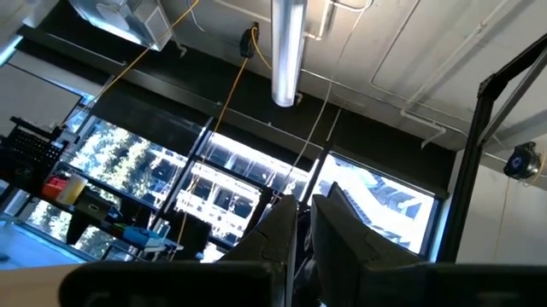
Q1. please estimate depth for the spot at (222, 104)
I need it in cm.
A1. In this image, the depth of the spot at (222, 104) is roughly 348.3 centimetres.

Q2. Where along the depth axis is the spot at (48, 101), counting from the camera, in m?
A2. The spot at (48, 101) appears at a camera distance of 3.242 metres.

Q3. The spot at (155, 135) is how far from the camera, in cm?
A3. Looking through the camera, the spot at (155, 135) is about 343.6 centimetres away.

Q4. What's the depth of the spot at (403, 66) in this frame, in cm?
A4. In camera coordinates, the spot at (403, 66) has a depth of 267.0 centimetres.

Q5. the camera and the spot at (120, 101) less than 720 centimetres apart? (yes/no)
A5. yes

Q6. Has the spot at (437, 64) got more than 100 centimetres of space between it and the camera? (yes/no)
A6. yes

